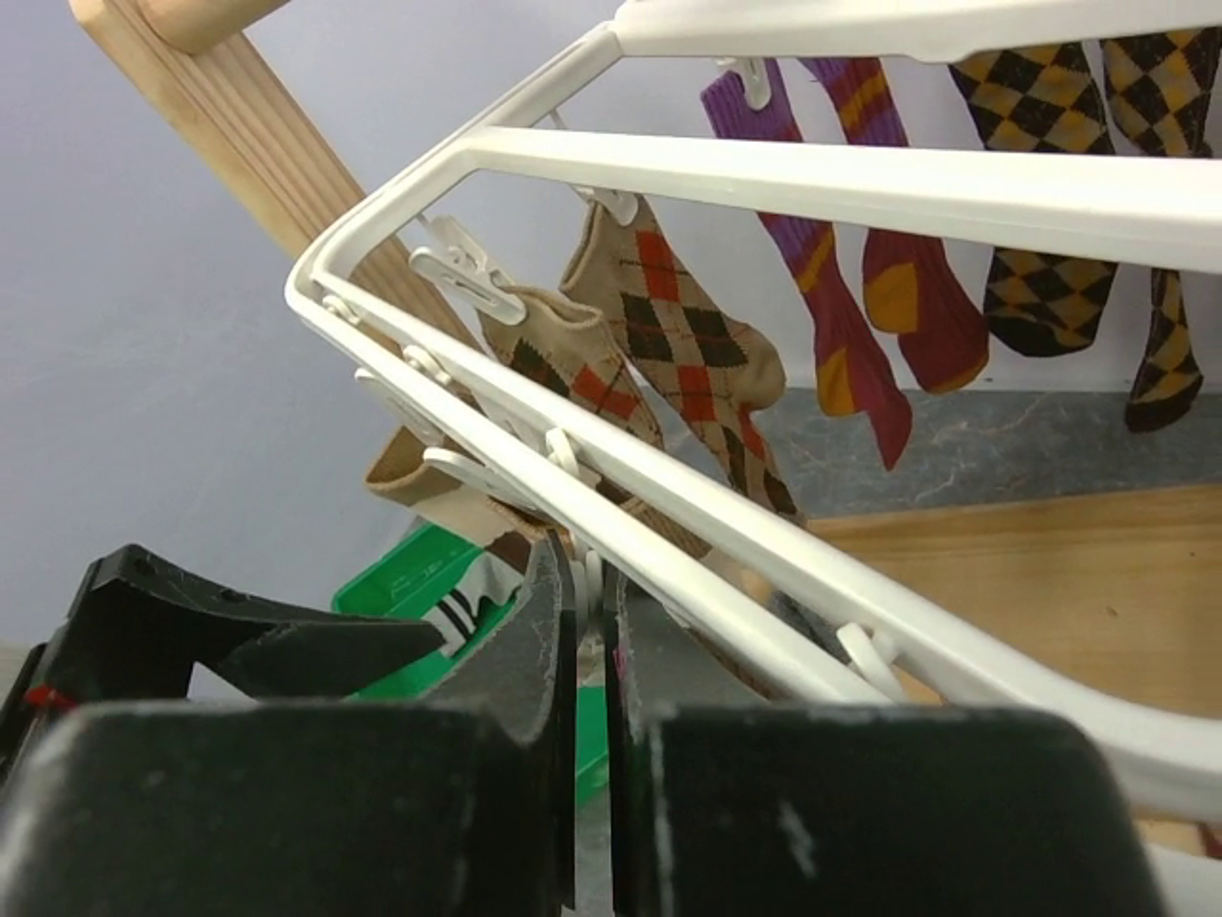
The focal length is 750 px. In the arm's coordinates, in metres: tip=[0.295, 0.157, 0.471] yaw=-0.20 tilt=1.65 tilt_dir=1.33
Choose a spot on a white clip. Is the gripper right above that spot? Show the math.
White clip: at (464, 253)
Spot straight below the gripper: (597, 564)
Offset right in the picture ≈ -0.055 m
Offset up in the picture ≈ 0.166 m
Picture right, in the arm's axes = (cos(yaw), sin(yaw)) = (cos(-0.20), sin(-0.20)) = (0.980, -0.199)
Picture up, in the arm's axes = (-sin(yaw), cos(yaw)) = (0.199, 0.980)
Move = offset right × picture right + offset up × picture up = -0.055 × (0.980, -0.199) + 0.166 × (0.199, 0.980) = (-0.021, 0.174) m
New position = tip + move = (0.295, 0.157) + (-0.021, 0.174) = (0.274, 0.331) m
Length of the move = √((-0.021)² + 0.174²) = 0.175 m
Lined up (within 0.02 m)? 0.175 ≥ 0.02, so no
